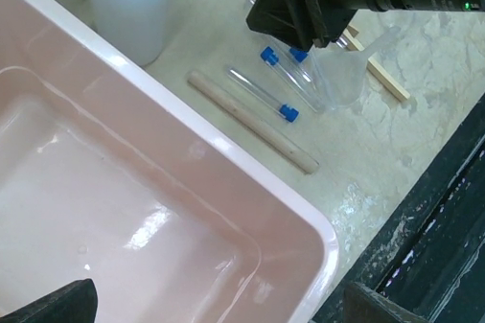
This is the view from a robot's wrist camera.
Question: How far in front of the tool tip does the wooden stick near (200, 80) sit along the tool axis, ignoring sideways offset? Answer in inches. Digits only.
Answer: 11.0

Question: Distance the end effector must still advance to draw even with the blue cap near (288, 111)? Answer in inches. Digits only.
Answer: 10.9

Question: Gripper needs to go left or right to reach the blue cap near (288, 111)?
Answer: right

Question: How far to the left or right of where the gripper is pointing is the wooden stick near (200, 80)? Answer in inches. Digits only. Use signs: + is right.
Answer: -1.1

